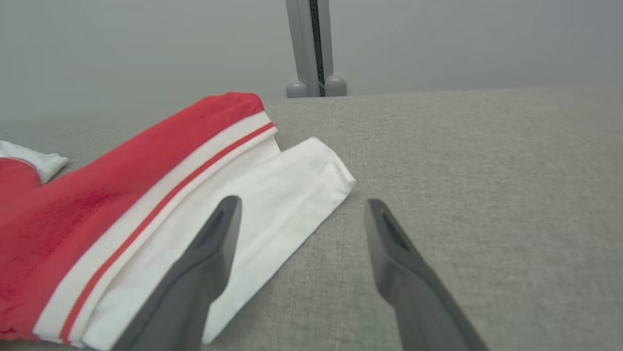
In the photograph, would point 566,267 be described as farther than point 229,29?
No

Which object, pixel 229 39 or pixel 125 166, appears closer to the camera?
pixel 125 166

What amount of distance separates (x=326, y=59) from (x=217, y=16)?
19.2cm

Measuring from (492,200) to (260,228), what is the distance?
12.1cm

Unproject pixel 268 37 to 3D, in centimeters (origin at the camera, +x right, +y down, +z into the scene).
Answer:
(-7.2, -22.9, 53.0)

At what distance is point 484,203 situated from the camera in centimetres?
16.2

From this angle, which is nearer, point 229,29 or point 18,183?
point 18,183

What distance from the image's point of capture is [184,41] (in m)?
0.55

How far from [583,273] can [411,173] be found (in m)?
0.09

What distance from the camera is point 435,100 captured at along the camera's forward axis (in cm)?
25.7

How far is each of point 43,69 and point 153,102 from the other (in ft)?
0.80

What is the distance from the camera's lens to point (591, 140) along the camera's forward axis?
19.3 cm

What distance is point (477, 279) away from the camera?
13.0 cm

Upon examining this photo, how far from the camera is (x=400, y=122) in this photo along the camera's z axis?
23.4 centimetres

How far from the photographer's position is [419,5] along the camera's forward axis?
1.573ft

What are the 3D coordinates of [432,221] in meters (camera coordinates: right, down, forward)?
(0.060, 0.023, 0.156)

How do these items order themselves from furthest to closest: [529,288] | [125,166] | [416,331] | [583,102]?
1. [583,102]
2. [125,166]
3. [529,288]
4. [416,331]

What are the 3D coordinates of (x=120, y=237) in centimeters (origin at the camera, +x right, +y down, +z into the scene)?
(-9.3, 3.0, 14.8)

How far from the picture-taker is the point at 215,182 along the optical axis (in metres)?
0.18

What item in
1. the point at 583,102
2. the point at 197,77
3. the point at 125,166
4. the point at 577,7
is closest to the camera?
the point at 125,166

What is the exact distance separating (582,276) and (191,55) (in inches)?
23.83

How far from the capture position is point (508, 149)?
0.639 feet

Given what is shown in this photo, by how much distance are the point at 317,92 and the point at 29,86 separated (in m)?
0.64
